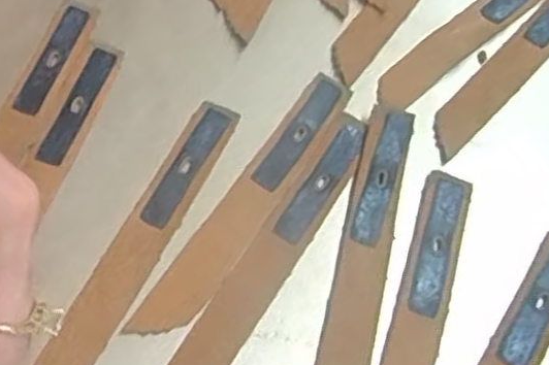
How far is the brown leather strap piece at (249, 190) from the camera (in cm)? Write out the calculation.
Edge pixels: (339, 83), (147, 334)
Physical span ≈ 11.6 cm
Span in the image = sqrt((339 - 147)^2 + (334 - 83)^2) = 316 px
Focal length ≈ 710 px
Depth = focal length * physical span / span in the image = 710 * 11.6 / 316 = 26.1 cm
